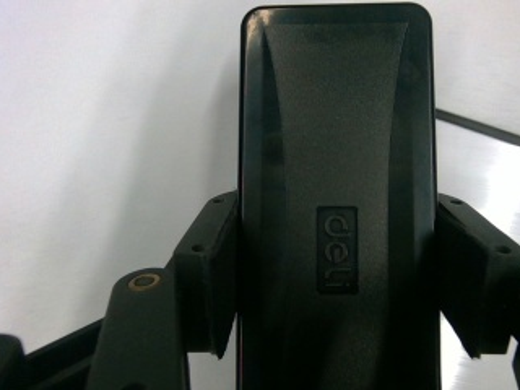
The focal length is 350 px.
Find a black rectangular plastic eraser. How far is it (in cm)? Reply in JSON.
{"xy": [338, 312], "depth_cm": 7.7}
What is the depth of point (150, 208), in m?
0.133
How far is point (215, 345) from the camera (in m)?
0.070
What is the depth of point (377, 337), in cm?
7.7
